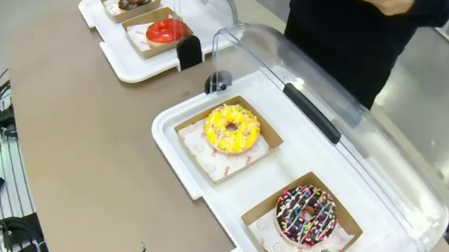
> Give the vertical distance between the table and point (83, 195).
It's 0 mm up.
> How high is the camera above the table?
It's 460 mm up.
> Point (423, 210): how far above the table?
It's 189 mm up.
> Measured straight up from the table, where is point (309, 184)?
Its height is 28 mm.
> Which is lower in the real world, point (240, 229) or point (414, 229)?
It's point (240, 229).
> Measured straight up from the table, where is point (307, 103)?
It's 204 mm up.
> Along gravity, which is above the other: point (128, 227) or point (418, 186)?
It's point (418, 186).
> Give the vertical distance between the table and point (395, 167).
Its height is 187 mm.
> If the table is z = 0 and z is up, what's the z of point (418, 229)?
It's 196 mm up.
